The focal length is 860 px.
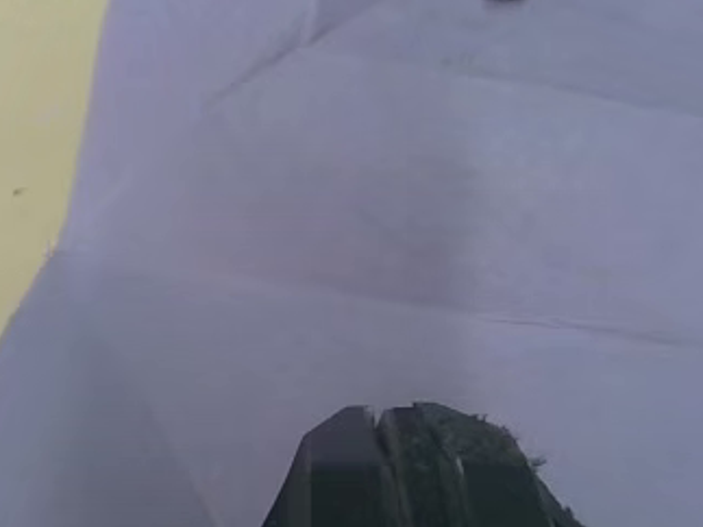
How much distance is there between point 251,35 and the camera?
0.114m

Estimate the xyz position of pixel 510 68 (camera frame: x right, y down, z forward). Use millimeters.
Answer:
(21, -25, 116)

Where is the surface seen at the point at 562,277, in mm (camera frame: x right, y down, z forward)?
(26, 2, 105)

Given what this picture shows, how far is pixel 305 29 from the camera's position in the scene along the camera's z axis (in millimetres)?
115

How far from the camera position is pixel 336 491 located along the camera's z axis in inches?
2.66

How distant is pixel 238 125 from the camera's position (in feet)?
0.360

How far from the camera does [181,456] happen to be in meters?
0.091

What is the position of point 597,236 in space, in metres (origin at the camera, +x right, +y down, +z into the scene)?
(0.030, -0.003, 0.107)

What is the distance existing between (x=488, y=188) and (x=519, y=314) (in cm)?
1.7

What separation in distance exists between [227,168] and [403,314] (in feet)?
0.093

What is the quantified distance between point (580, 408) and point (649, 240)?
0.076 feet

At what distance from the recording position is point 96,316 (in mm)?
98

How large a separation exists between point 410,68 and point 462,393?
0.142 ft

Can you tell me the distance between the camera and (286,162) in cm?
10.8

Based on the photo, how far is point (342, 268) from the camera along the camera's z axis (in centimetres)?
10.4

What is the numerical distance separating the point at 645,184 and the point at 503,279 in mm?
23

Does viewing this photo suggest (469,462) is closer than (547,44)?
Yes

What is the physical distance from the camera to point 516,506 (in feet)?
0.220

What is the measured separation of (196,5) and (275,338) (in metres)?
0.047
